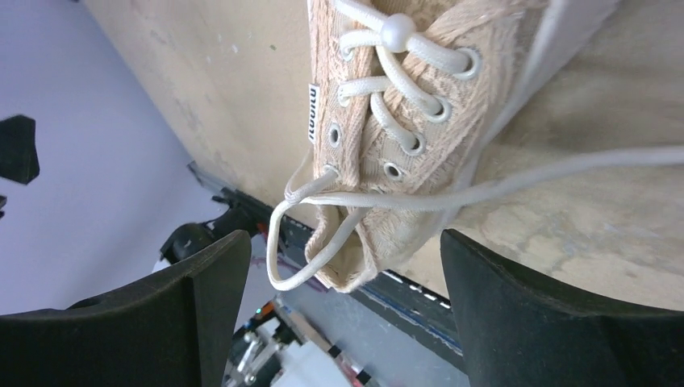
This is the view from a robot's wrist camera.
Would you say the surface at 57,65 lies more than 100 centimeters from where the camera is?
No
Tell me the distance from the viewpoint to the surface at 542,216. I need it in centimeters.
Around 17.3 centimeters
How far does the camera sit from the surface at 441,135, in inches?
Around 4.4 inches
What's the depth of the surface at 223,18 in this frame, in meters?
Around 0.276 meters
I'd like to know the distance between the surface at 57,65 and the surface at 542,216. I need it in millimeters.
Around 803 millimeters
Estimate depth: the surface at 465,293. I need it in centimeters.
Around 11.9 centimeters
